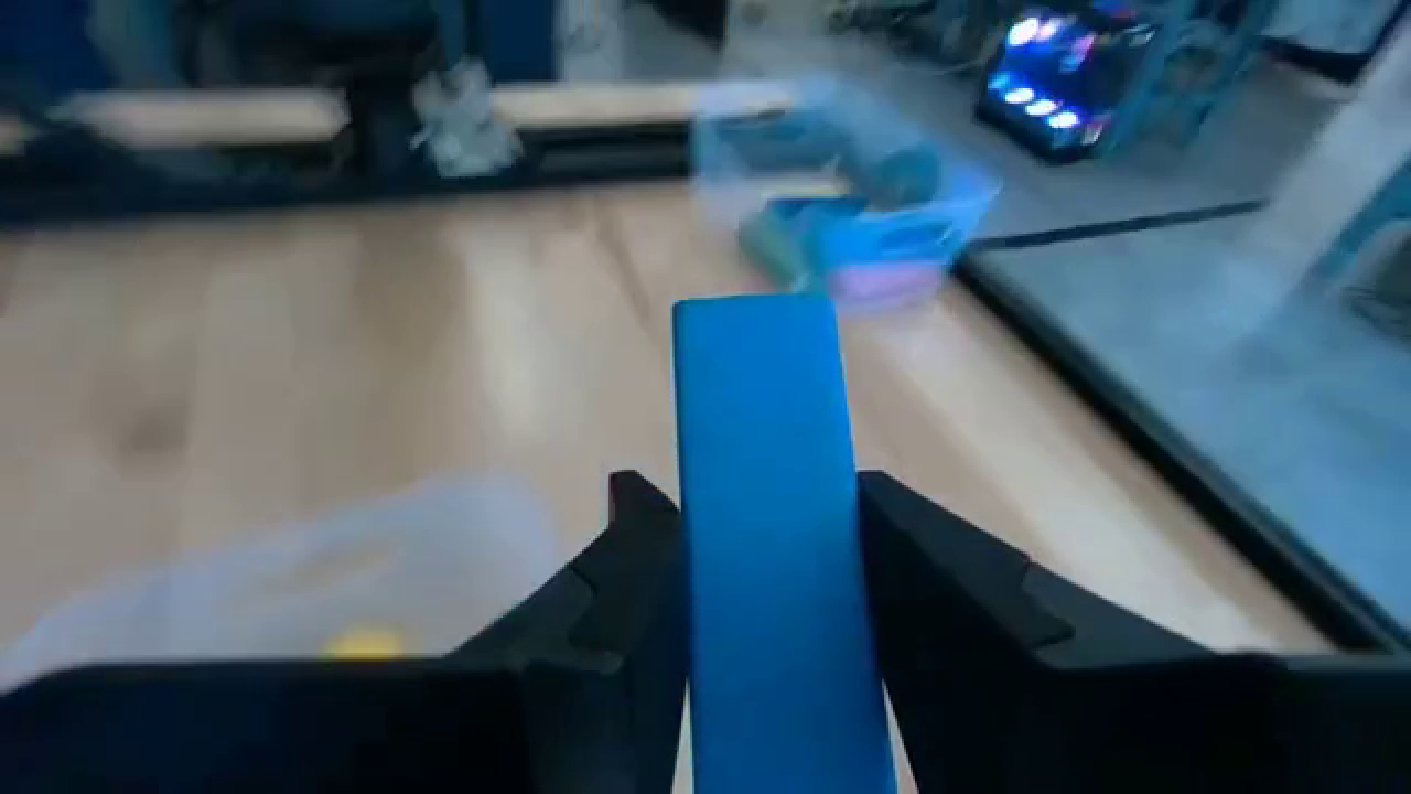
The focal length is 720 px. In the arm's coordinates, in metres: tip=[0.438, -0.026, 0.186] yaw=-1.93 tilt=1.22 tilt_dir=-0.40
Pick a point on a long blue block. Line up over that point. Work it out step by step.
Long blue block: pixel (759, 477)
Where the gripper would land: (774, 514)
Error right in the picture ≈ -0.005 m
Error up in the picture ≈ -0.006 m, ignoring height (the point only appears above the landing spot because of the viewpoint)
Picture right, in the arm's axes = (cos(yaw), sin(yaw)) = (cos(-1.93), sin(-1.93)) = (-0.352, -0.936)
Picture up, in the arm's axes = (-sin(yaw), cos(yaw)) = (0.936, -0.352)
Move = error right × picture right + error up × picture up = -0.005 × (-0.352, -0.936) + (-0.006) × (0.936, -0.352) = (-0.004, 0.007) m
New position = tip + move = (0.438, -0.026) + (-0.004, 0.007) = (0.434, -0.019) m
Distance to move = √((-0.004)² + 0.007²) = 0.008 m
Lined up before moving (within 0.02 m)? 0.008 < 0.02, so yes
